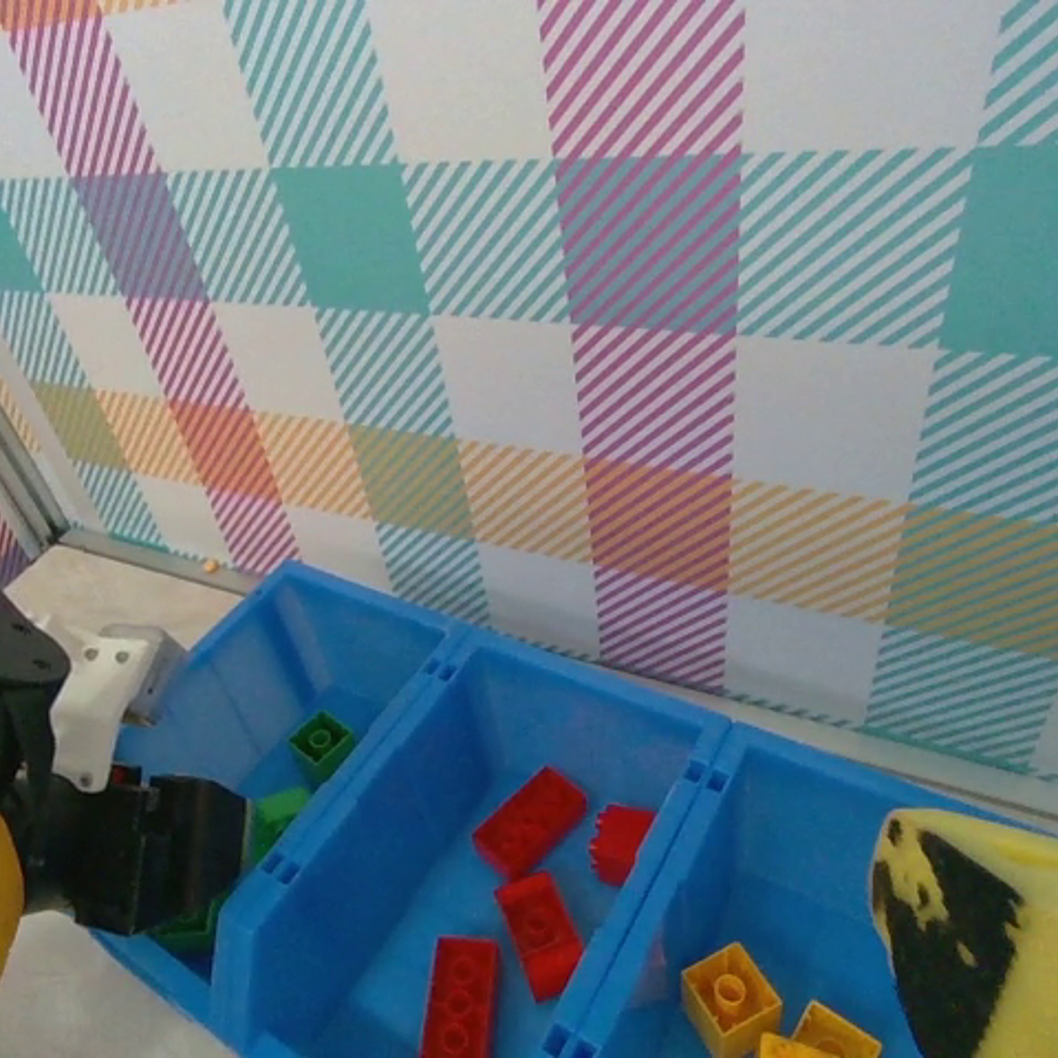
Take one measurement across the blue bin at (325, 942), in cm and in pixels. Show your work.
True size ≈ 15.1 cm
Edges: (326, 806), (613, 951)
Apparent size = sqrt((613 - 326)^2 + (951 - 806)^2) = 322 px
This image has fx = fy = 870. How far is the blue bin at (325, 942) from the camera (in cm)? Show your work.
Depth = focal length * true size / apparent size = 870 * 15.1 / 322 = 40.8 cm
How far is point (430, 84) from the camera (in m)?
0.419
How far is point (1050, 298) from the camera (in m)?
0.351
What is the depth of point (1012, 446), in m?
0.396
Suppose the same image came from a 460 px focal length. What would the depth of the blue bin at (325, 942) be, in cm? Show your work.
Depth = focal length * true size / apparent size = 460 * 15.1 / 322 = 21.6 cm
